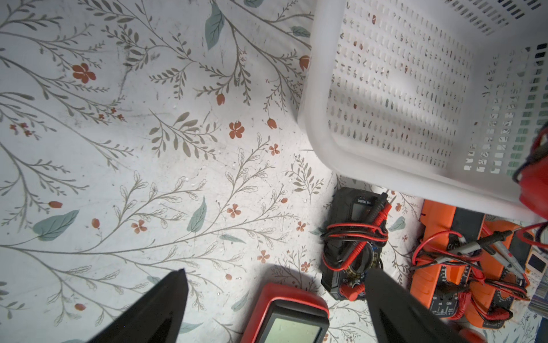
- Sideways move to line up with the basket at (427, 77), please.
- right: 21.2 centimeters
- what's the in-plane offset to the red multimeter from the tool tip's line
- right: 1.7 centimeters / down: 13.1 centimeters
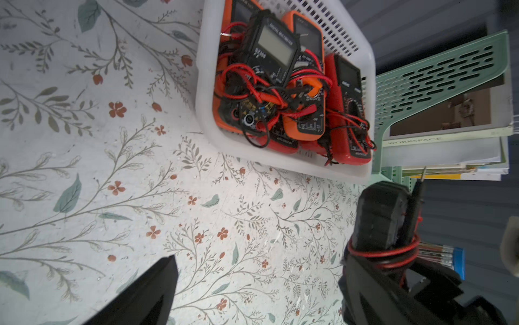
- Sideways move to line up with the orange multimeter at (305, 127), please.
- right: 6.9 centimeters
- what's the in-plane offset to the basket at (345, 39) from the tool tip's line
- right: 16.2 centimeters / up: 12.6 centimeters
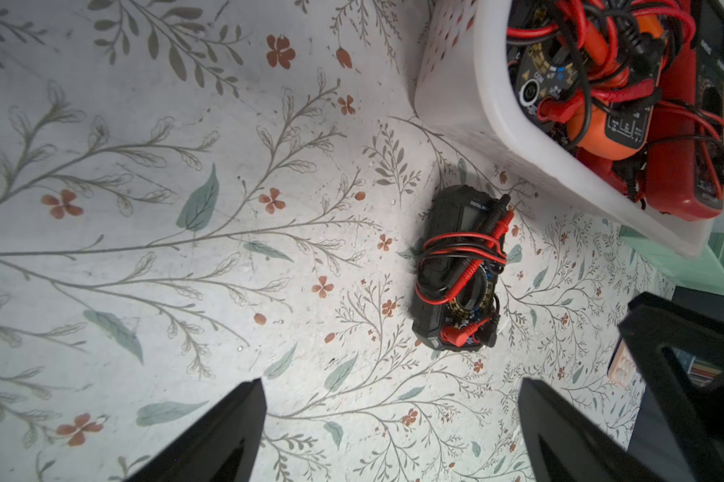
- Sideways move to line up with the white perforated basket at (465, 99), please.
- right: 3.7 centimeters
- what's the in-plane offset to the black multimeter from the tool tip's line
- right: 5.9 centimeters / up: 1.5 centimeters
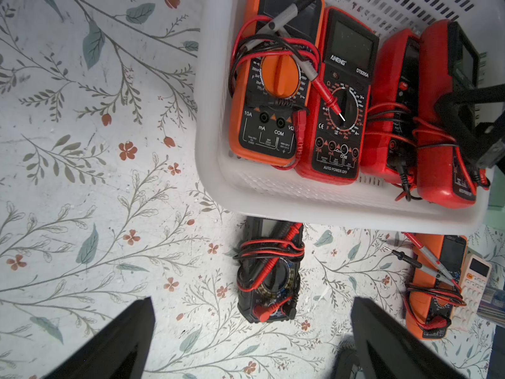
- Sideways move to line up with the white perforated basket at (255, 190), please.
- right: 0.4 centimeters
